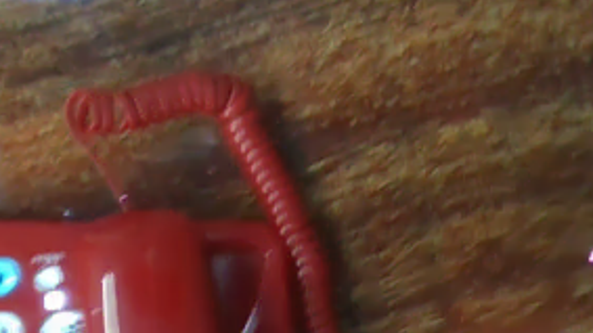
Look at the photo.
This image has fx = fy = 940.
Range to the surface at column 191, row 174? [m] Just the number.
0.358
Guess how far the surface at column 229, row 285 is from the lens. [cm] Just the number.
33.3
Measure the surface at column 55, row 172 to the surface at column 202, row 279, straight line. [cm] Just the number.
7.7
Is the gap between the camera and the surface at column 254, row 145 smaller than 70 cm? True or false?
true
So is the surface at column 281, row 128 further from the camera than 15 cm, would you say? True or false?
true
